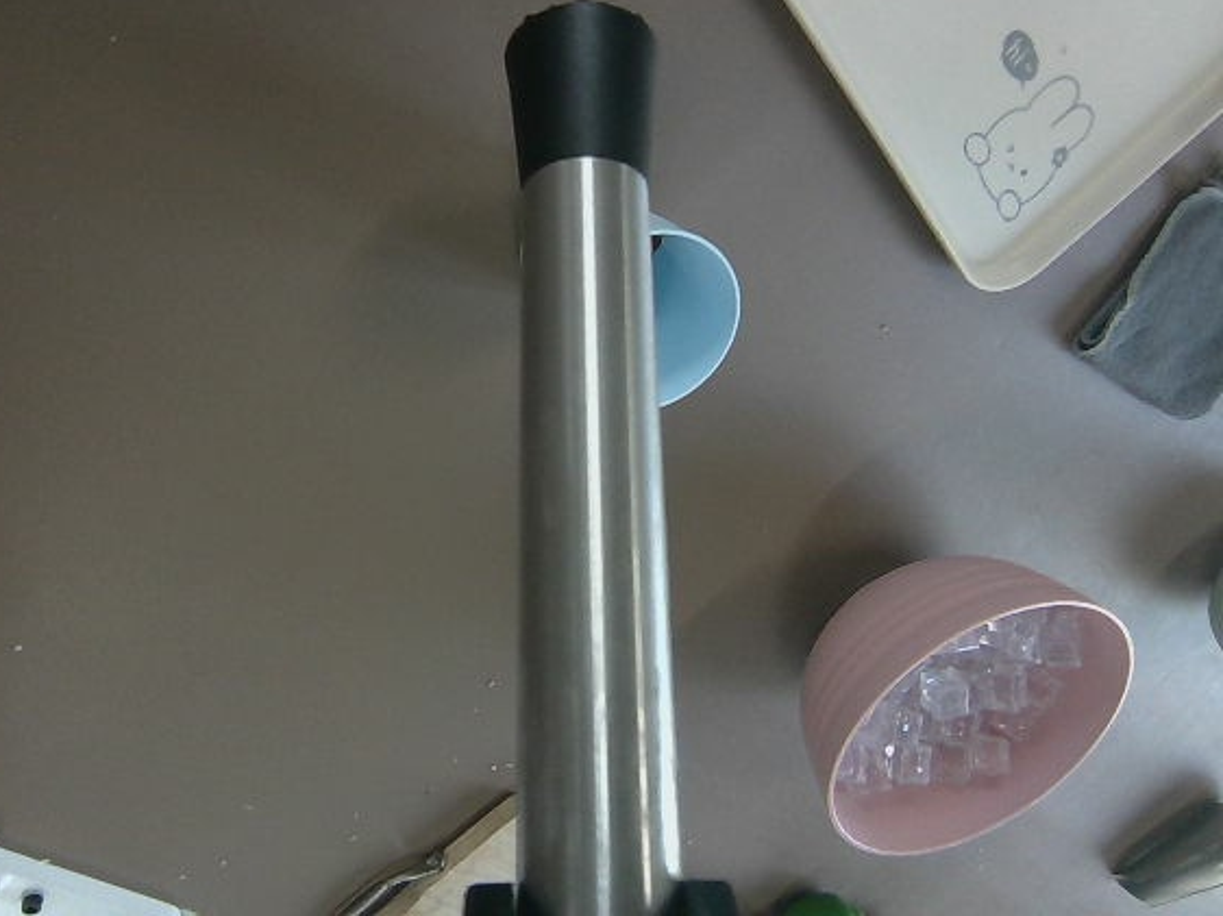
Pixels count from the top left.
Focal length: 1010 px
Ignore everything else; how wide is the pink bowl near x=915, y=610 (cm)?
19.0

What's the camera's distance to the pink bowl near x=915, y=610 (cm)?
54.1

